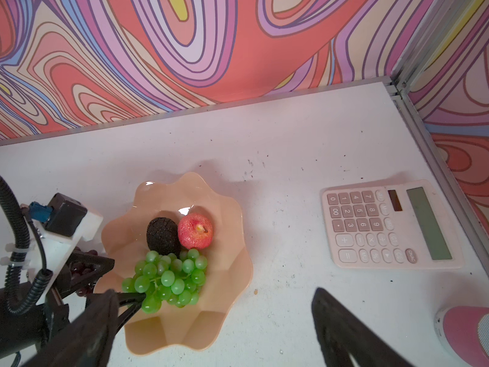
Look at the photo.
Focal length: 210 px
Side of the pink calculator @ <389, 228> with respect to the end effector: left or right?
right
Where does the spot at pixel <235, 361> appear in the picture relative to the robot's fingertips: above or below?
below
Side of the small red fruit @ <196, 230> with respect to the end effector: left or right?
left
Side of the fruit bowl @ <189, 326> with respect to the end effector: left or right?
left
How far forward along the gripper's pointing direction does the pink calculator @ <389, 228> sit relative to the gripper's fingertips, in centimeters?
20.0cm
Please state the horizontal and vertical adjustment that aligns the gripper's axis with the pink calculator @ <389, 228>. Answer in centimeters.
right 27.3cm; down 11.6cm
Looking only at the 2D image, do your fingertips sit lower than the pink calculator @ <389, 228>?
yes
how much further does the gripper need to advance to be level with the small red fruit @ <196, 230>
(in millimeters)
211mm
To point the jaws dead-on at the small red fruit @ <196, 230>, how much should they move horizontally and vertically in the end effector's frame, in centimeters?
left 3.4cm; down 13.0cm
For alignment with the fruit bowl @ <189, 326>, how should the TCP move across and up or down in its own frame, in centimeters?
left 3.9cm; down 22.2cm
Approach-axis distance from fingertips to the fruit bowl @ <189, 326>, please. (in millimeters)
119mm
